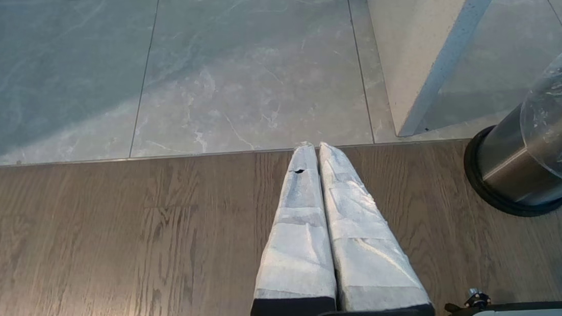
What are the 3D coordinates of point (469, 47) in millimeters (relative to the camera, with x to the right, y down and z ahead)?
(542, -316, 946)

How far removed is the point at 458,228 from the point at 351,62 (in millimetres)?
524

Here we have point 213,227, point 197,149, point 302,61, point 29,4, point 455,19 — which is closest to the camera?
point 455,19

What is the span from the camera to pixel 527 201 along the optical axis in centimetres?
67.9

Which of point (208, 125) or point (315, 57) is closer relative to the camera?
point (208, 125)

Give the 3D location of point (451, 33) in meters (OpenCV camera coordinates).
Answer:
(0.273, -0.199, 0.530)

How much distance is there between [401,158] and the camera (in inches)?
31.49

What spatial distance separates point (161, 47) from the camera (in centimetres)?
101.7

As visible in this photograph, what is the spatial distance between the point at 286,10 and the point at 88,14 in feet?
2.125

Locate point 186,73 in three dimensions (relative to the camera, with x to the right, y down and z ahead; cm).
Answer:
(-26.9, -24.2, 96.3)

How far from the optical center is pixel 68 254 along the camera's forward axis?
73.0 cm

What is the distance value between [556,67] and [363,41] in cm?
54.6

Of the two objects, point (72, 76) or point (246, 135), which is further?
point (72, 76)

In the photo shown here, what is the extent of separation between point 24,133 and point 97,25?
416 mm

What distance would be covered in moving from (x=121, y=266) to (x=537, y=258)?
88.6 centimetres

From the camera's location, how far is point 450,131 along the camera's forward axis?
829 millimetres

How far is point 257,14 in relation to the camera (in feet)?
3.490

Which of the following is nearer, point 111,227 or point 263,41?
point 111,227

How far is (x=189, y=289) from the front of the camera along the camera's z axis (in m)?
0.681

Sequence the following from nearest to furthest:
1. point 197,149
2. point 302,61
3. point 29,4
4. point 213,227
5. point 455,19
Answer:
1. point 455,19
2. point 213,227
3. point 197,149
4. point 302,61
5. point 29,4

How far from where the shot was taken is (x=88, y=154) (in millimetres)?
847

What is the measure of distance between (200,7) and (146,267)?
819mm

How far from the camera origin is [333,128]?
2.791 ft
